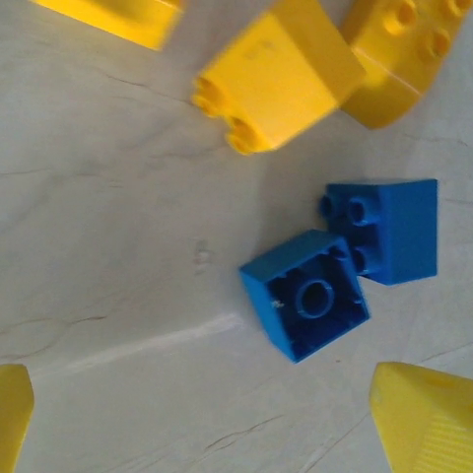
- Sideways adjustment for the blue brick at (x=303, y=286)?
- right 0.033 metres
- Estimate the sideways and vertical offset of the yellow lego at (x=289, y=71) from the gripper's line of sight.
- right 0.024 metres / up 0.067 metres
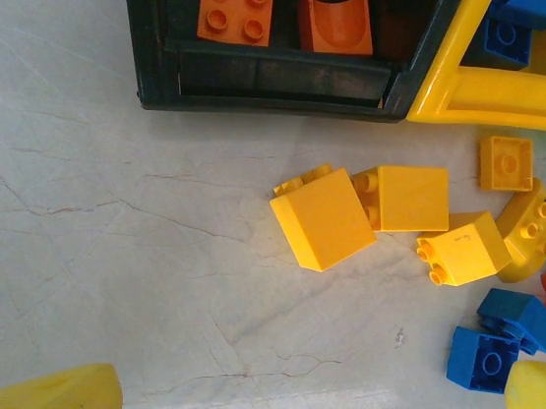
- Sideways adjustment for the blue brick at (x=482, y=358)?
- right 0.097 metres
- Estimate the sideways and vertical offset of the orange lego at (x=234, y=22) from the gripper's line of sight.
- left 0.033 metres / up 0.083 metres
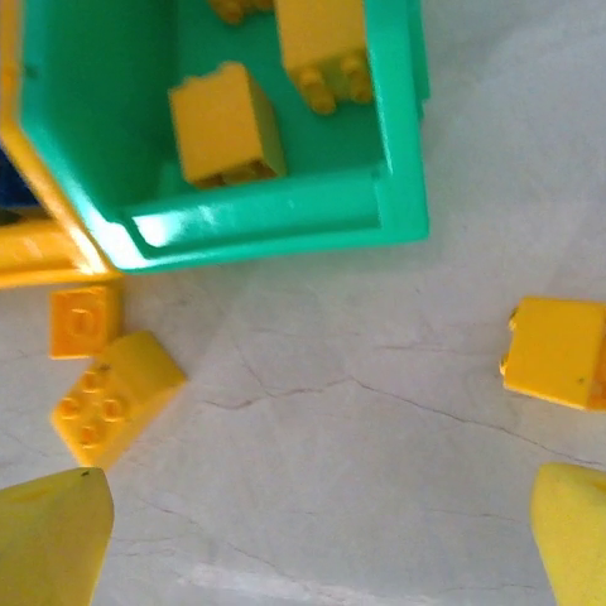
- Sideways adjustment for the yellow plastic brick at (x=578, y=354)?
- right 0.077 metres
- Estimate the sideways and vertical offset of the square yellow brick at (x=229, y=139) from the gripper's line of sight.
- left 0.032 metres / up 0.047 metres
